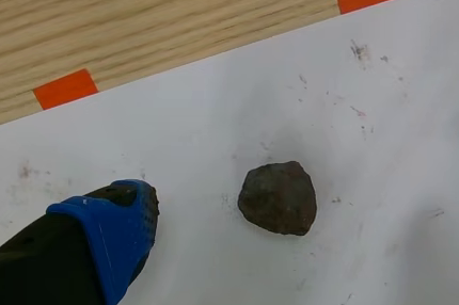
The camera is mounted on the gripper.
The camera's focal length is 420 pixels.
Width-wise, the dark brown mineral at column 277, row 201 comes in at 2.5 cm.
